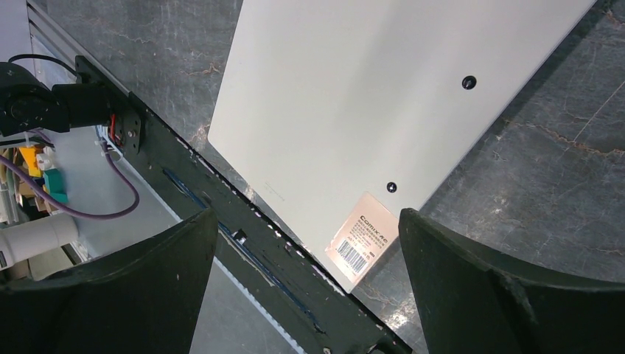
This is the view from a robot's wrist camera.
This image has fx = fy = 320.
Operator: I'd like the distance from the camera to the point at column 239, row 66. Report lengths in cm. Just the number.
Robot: 31.5
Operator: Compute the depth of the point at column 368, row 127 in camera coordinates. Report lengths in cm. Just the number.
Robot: 23.9
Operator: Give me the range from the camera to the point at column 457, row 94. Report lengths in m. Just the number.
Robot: 0.195
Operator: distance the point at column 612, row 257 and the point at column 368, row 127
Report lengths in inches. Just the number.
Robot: 6.5
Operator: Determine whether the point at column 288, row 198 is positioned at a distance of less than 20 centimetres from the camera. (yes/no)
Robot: no
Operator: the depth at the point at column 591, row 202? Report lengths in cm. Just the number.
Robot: 18.3
